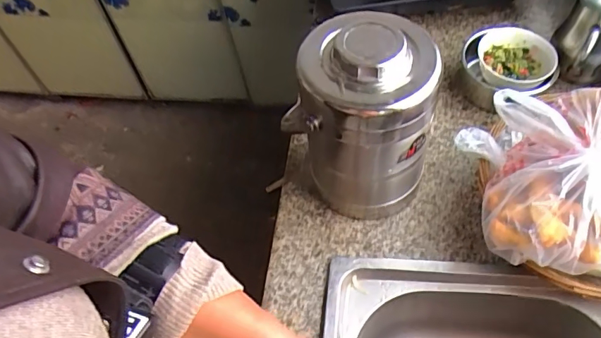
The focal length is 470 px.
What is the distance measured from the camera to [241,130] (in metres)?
1.886

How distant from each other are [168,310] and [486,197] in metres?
0.378

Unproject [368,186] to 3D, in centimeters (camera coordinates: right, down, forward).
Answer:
(8.6, 2.2, 58.3)

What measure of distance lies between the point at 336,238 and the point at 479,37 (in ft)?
1.427

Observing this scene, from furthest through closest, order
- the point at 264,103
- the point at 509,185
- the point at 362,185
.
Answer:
1. the point at 264,103
2. the point at 362,185
3. the point at 509,185

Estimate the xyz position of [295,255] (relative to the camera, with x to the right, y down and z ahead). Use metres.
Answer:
(-0.005, 0.119, 0.651)

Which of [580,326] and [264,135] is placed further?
[264,135]

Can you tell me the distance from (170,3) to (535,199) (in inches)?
54.06

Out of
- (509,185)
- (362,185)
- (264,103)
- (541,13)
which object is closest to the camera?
(509,185)

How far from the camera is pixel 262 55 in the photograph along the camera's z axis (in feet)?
5.469

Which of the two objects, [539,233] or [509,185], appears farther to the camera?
[509,185]

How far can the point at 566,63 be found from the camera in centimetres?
73.3

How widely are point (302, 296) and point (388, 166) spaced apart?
20.1 centimetres

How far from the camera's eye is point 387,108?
1.568 ft

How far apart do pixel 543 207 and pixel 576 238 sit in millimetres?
48

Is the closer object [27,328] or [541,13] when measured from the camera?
[27,328]

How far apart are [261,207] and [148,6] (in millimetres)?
749

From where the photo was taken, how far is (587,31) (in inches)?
27.66

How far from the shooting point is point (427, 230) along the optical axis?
25.46 inches

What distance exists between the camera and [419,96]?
48.8 centimetres

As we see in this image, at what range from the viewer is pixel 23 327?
0.662ft

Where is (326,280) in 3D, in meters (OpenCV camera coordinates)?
(0.036, 0.146, 0.618)

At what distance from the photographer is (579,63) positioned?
2.323 ft
